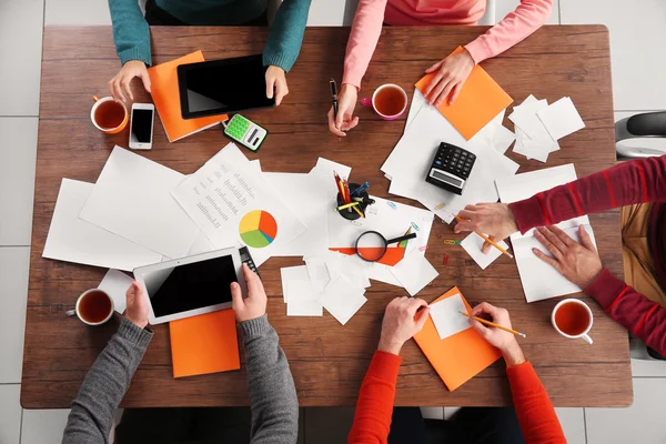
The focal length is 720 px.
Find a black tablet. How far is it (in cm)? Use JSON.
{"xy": [222, 87], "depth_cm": 179.3}
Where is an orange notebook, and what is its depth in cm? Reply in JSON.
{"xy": [455, 350], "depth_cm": 173.8}
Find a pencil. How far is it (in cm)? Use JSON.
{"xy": [493, 324], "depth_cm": 169.8}
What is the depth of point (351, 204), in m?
1.73
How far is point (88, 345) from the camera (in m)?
1.73
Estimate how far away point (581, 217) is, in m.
1.79
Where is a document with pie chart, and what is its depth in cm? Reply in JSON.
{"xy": [238, 205], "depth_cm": 178.7}
